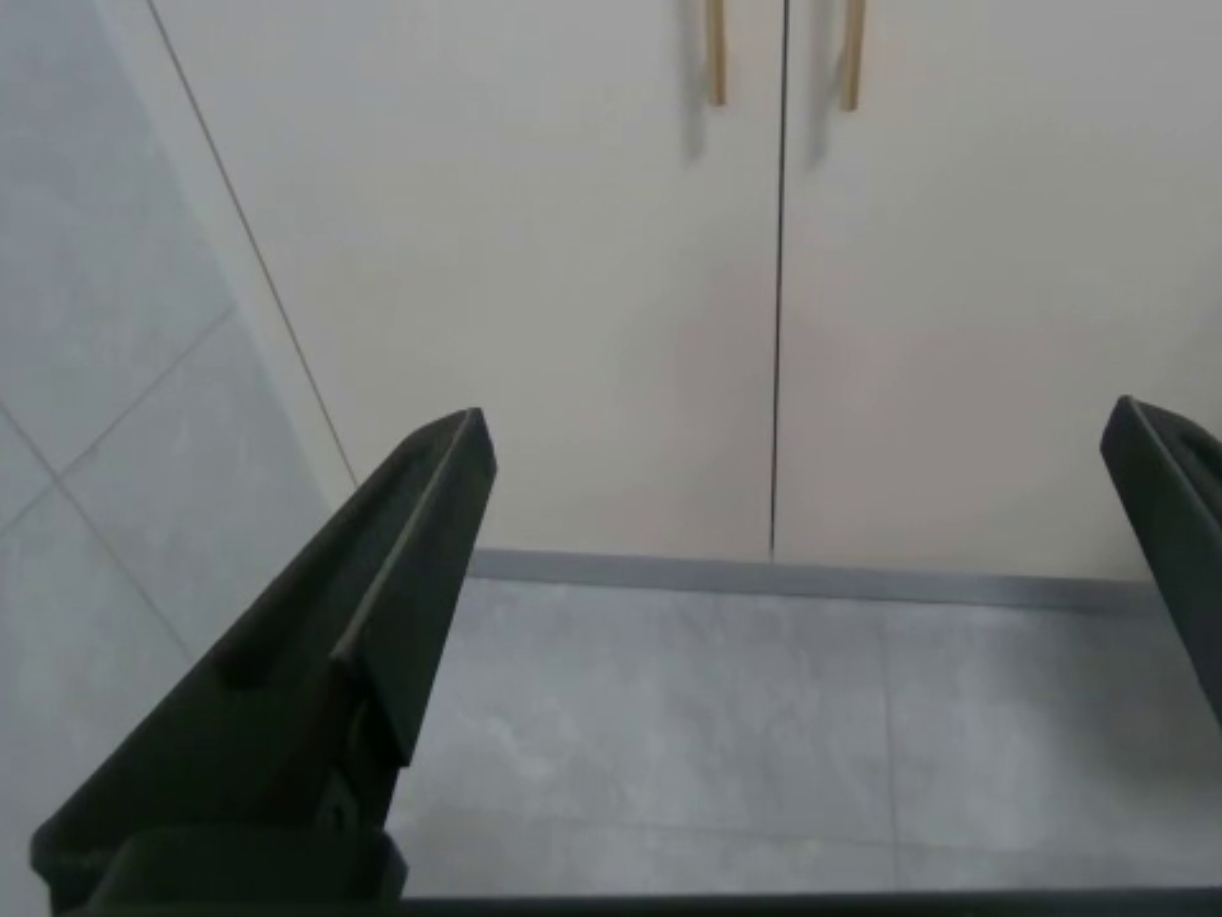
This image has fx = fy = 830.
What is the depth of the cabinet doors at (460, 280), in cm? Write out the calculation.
Real size ≈ 38.3 cm
Edges: (273, 280), (772, 280)
Size in pixels = 772 − 273 = 499 px
Distance = focal length × real size / size in pixels = 830 × 38.3 / 499 = 63.7 cm
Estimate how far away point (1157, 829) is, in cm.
76.5
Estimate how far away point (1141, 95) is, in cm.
51.0
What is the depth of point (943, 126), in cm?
53.2
